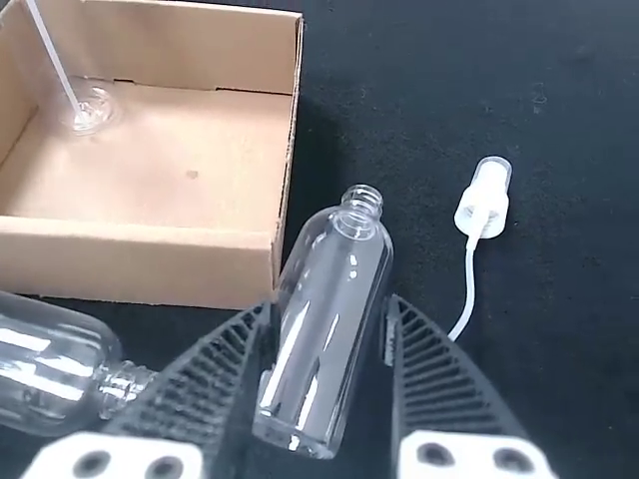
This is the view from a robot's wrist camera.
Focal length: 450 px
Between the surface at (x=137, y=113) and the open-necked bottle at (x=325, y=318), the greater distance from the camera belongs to the surface at (x=137, y=113).
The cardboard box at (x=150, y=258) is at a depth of 15.8 cm.
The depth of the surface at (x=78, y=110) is 25.0 cm.
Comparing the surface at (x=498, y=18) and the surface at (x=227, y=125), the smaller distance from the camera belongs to the surface at (x=227, y=125).
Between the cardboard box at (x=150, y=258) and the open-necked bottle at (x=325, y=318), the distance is 6.5 cm.
